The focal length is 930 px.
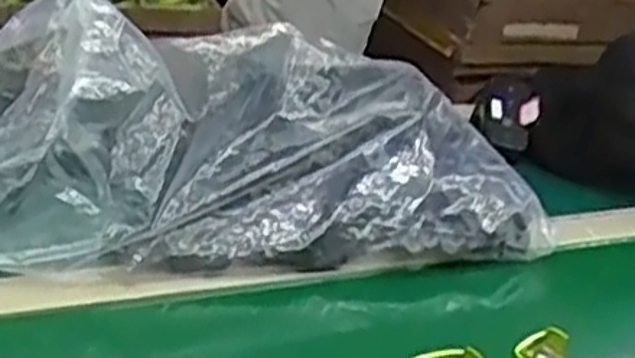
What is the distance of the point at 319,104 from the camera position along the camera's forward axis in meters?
0.819

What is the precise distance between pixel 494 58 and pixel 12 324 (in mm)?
1951

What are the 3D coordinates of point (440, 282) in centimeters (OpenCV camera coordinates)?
(10.6, 8.9, 80.2)

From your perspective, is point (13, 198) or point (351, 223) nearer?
point (13, 198)

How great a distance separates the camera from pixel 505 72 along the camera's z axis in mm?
2532

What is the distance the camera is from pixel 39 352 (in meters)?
0.697

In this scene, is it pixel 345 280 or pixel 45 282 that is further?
pixel 345 280

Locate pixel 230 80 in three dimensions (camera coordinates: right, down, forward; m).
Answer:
(-0.070, -0.079, 0.741)

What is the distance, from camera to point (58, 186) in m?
0.667

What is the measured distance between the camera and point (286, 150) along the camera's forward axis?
2.493ft

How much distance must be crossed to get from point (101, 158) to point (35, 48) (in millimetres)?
122

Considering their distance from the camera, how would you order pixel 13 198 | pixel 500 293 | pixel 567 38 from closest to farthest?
pixel 13 198
pixel 500 293
pixel 567 38

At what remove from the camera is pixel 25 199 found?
2.205 ft

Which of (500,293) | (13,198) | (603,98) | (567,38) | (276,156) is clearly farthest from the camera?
(567,38)

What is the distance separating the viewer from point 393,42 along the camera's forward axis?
281.9 cm

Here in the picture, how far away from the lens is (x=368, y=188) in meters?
0.782

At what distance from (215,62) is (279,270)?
17.8 cm

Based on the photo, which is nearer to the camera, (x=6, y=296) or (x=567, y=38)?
(x=6, y=296)

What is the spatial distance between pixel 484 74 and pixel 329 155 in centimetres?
174.4

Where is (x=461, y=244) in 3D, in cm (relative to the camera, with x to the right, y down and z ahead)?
(12.1, 5.6, 78.8)

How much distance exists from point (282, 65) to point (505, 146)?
31.8 centimetres

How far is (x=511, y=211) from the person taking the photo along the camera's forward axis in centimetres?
82.5

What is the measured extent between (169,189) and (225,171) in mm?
64
